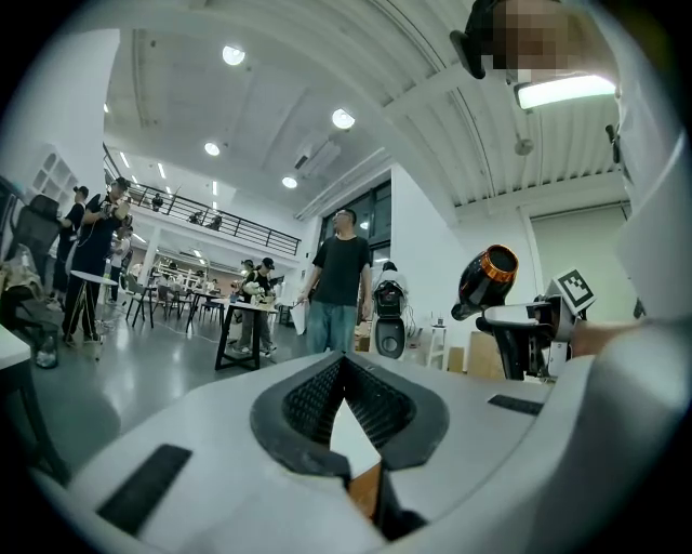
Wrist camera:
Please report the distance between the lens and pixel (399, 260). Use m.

approximately 3.00 m

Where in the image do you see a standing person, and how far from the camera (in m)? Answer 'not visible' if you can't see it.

(341, 285), 1.35 m

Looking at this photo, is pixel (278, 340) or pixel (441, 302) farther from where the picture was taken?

pixel (278, 340)

